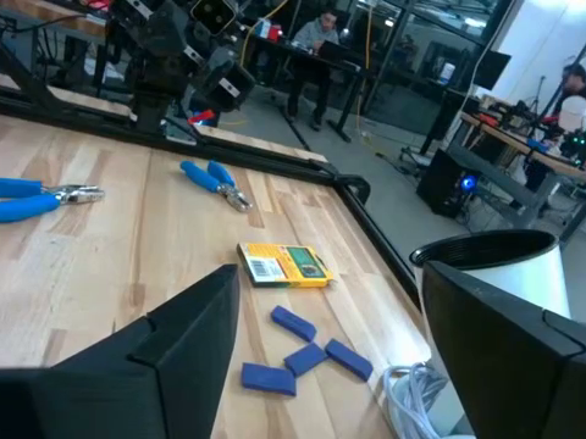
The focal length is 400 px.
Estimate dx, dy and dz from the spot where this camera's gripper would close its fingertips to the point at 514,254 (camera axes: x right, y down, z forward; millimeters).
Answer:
(176, 12, 224)

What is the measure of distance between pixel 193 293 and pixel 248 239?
45.1cm

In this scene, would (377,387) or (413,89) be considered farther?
(413,89)

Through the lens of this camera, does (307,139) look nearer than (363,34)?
Yes

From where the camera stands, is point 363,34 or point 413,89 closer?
point 363,34

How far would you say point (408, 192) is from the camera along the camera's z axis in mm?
3908

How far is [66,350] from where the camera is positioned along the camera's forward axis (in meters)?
0.310

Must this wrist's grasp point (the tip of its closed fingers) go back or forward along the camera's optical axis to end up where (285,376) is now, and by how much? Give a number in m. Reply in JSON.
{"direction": "forward", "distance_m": 0.243}

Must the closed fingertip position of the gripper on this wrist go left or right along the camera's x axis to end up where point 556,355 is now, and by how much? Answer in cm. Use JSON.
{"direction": "right", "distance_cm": 2.8}

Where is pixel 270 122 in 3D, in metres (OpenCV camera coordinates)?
(-0.242, -1.060, 4.345)

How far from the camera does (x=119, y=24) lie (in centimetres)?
48.7

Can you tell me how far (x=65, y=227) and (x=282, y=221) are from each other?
0.962 feet

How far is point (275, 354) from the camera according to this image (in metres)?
0.379

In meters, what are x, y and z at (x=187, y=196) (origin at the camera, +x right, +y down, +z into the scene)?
(-0.152, -0.033, 0.579)

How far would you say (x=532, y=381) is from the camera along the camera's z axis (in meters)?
0.066

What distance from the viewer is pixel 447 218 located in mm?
3656

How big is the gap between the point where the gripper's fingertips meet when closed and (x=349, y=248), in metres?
0.509

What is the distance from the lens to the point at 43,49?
1584 millimetres

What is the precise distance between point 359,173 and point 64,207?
3544mm

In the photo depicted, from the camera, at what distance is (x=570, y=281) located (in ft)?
10.556

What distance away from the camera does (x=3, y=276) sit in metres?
0.349

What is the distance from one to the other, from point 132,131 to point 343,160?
3.465 metres

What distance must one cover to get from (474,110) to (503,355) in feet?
14.057

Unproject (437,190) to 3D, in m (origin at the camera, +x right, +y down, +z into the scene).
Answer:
(1.374, -0.273, 3.736)

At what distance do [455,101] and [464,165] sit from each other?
121.5cm

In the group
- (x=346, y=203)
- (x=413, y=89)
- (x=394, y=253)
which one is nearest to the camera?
(x=394, y=253)

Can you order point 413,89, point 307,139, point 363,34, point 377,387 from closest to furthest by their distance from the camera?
point 377,387 < point 307,139 < point 363,34 < point 413,89
